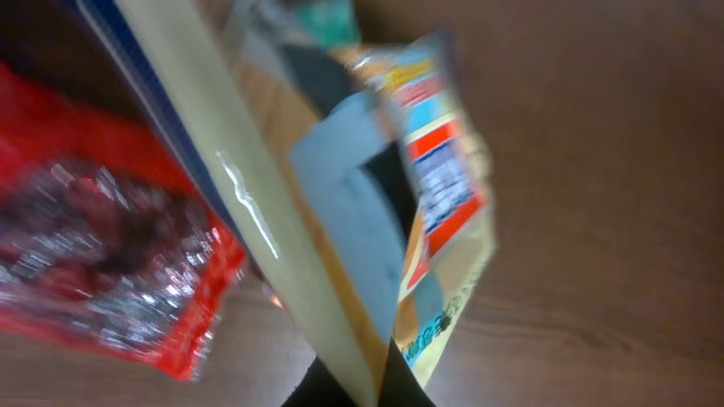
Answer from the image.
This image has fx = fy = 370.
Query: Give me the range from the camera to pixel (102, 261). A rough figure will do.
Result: 14 cm
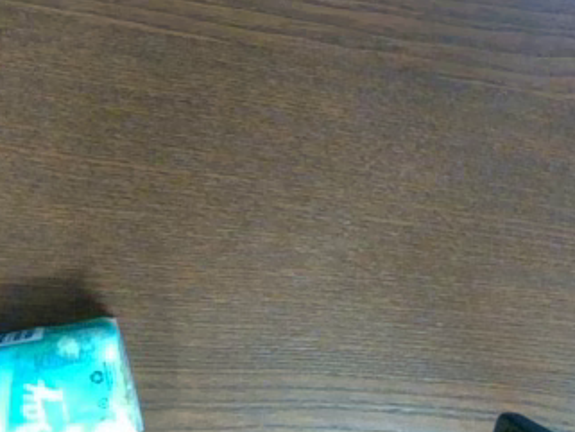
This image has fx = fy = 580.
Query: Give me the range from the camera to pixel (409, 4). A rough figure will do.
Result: 25 cm
